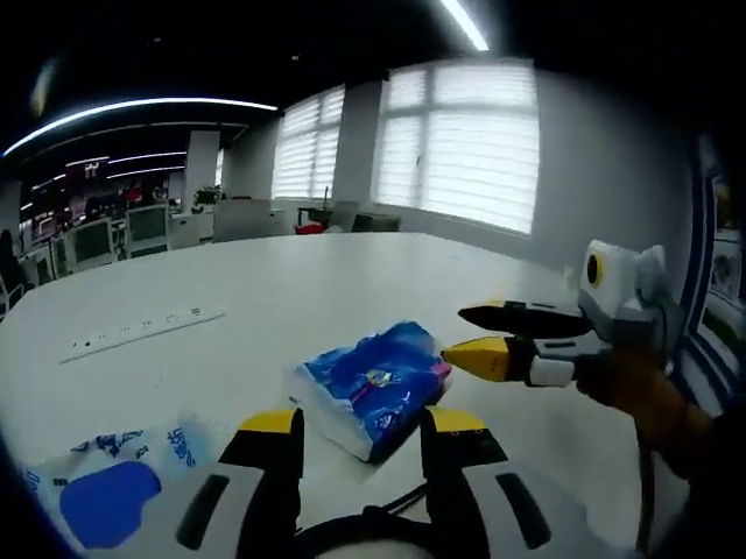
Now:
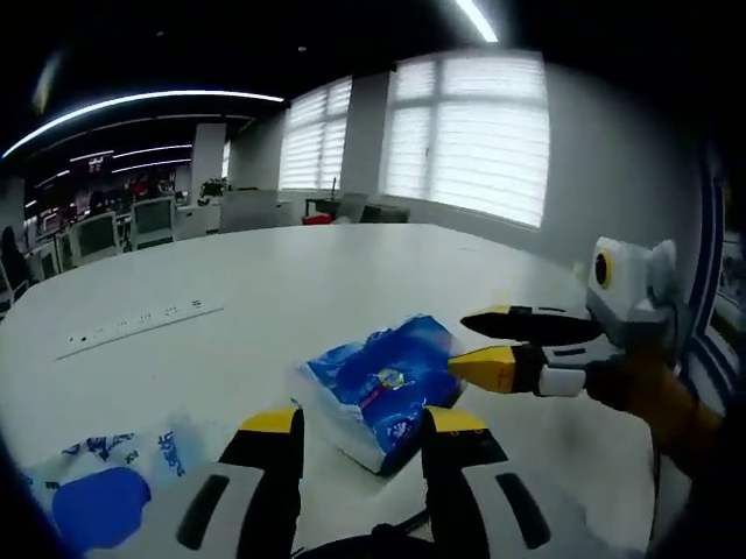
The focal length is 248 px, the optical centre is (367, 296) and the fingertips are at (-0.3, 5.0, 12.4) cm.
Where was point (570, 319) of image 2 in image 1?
[561, 315]
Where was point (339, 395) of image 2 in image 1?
[332, 391]
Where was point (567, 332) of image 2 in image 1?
[557, 327]
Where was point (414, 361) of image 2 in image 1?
[399, 362]
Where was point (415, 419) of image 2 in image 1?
[400, 413]
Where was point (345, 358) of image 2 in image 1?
[337, 358]
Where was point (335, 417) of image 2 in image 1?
[328, 411]
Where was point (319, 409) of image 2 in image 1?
[314, 404]
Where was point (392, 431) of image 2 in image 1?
[378, 423]
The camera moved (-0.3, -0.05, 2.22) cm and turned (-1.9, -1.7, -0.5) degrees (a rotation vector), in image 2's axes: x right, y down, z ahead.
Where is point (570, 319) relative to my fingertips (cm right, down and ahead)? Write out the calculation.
Match in image 1: (561, 315)
Lens distortion: too large to triangulate
Depth ~ 14.7 cm
Right of the camera ~ 16.2 cm
Down from the camera ~ 1.9 cm
From the fingertips = (right, down, depth) - fingertips = (16.2, 1.9, 14.7) - (-0.3, 5.0, 12.4) = (16.5, -3.1, 2.3) cm
If I closed now, would that point be between the fingertips? no
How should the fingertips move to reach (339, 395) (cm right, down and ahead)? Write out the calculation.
Match in image 1: (332, 391)
Lens distortion: small
With the camera's turn undone = (332, 391) rotated by (1.9, 1.7, 0.5) degrees = (339, 381)
Disparity in y = 381 - 395 = -14 px
Pixels from centre = 381 - 296 = 85 px
Depth = (focal length * move down - pixels from centre * move ahead) / disparity = (248 * (-0.05) - 85 * 2.22) / (-14) = (-12.4 - 188.7) / (-14) = -201.1 / (-14) = 14.4 cm
Right of the camera ~ -1.7 cm
Down from the camera ~ 6.1 cm
From the fingertips = (right, down, depth) - fingertips = (-1.7, 6.1, 14.4) - (-0.3, 5.0, 12.4) = (-1.4, 1.1, 2.0) cm
If I closed now, would that point be between the fingertips? no
